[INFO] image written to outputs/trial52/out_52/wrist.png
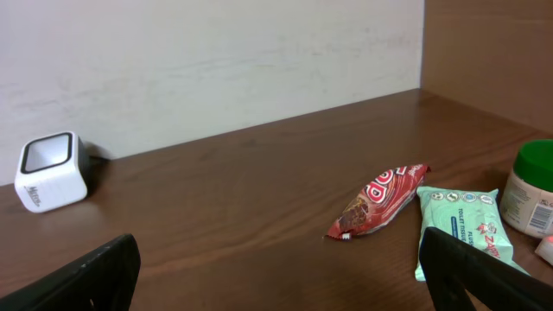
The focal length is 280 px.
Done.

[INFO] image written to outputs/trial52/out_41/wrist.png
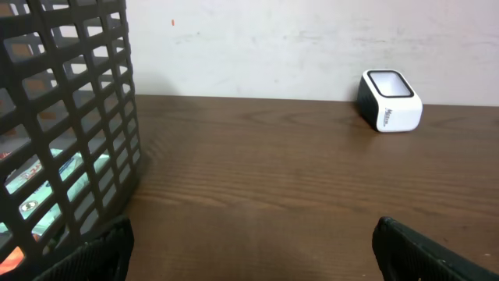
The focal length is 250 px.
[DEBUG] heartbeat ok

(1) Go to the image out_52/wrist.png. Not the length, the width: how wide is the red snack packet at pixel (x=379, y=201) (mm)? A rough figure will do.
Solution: 48 mm.
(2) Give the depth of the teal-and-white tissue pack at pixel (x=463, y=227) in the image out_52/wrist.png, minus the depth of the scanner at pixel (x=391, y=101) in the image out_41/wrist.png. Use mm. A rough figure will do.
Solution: -177 mm.
